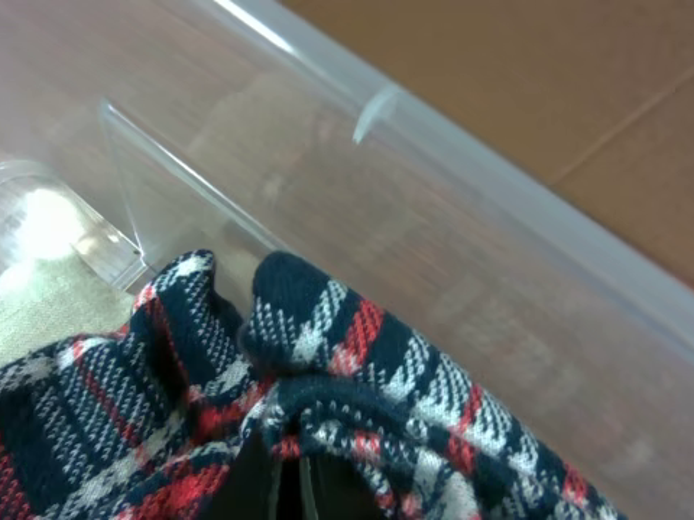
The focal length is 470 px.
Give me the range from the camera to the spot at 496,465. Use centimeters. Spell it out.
eight centimetres
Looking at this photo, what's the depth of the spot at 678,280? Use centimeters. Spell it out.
twenty-two centimetres
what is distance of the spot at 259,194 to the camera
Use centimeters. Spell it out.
twenty centimetres
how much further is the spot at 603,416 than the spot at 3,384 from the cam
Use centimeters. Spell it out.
eleven centimetres
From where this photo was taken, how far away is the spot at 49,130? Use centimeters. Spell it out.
nineteen centimetres
